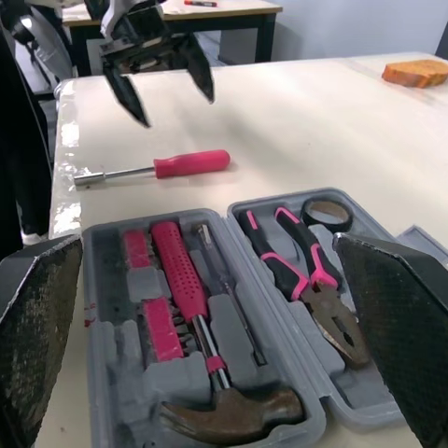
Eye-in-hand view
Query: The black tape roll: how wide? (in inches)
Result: 1.7 inches.
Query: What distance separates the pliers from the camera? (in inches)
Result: 10.0 inches.
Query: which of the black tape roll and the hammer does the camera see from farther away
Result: The black tape roll.
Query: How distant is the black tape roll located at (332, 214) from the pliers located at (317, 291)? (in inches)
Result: 3.8 inches.
